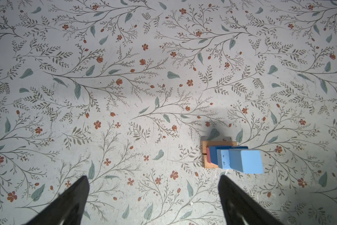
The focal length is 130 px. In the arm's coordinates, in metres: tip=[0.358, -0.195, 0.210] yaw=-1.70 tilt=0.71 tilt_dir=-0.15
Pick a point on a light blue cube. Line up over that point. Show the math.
Light blue cube: at (245, 161)
Spot straight below the gripper: (149, 156)
Gap right in the picture: about 0.139 m
Gap up in the picture: about 0.002 m
Picture right, in the arm's axes = (cos(yaw), sin(yaw)) = (cos(-1.70), sin(-1.70)) = (-0.129, -0.992)
Picture up, in the arm's axes = (-sin(yaw), cos(yaw)) = (0.992, -0.129)
Move = gap right * picture right + gap up * picture up = 0.139 * (-0.129, -0.992) + 0.002 * (0.992, -0.129) = (-0.016, -0.138) m
New position = tip + move = (0.358, -0.195) + (-0.016, -0.138) = (0.342, -0.333) m
Distance to move = sqrt((-0.016)^2 + (-0.138)^2) = 0.139 m
Already lined up (within 0.02 m)? 0.139 >= 0.02, so no
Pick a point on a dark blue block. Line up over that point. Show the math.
Dark blue block: at (213, 155)
Spot straight below the gripper: (149, 156)
Gap right in the picture: about 0.119 m
Gap up in the picture: about 0.004 m
Picture right, in the arm's axes = (cos(yaw), sin(yaw)) = (cos(-1.70), sin(-1.70)) = (-0.129, -0.992)
Picture up, in the arm's axes = (-sin(yaw), cos(yaw)) = (0.992, -0.129)
Move = gap right * picture right + gap up * picture up = 0.119 * (-0.129, -0.992) + 0.004 * (0.992, -0.129) = (-0.011, -0.119) m
New position = tip + move = (0.358, -0.195) + (-0.011, -0.119) = (0.347, -0.314) m
Distance to move = sqrt((-0.011)^2 + (-0.119)^2) = 0.120 m
Already lined up (within 0.02 m)? 0.120 >= 0.02, so no
